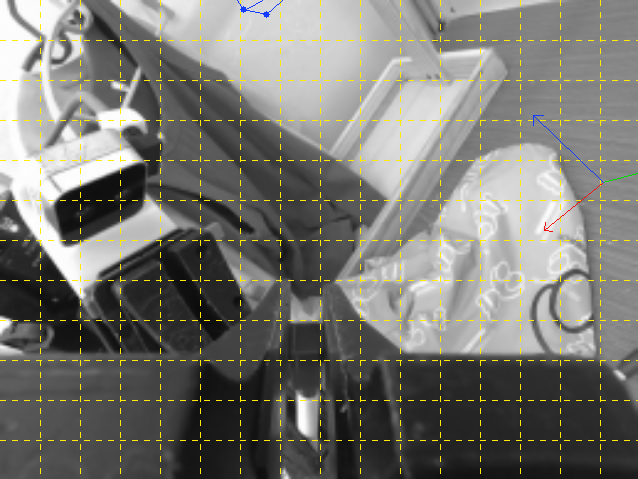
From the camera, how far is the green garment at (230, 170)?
501 mm.
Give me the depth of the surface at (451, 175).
593 mm.
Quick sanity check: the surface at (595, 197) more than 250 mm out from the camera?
Yes.
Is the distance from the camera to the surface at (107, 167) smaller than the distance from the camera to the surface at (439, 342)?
Yes.
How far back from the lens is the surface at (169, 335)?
176 mm.
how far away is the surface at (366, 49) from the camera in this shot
790 mm.
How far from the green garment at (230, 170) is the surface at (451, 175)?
330 mm.
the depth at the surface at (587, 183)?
449 mm.
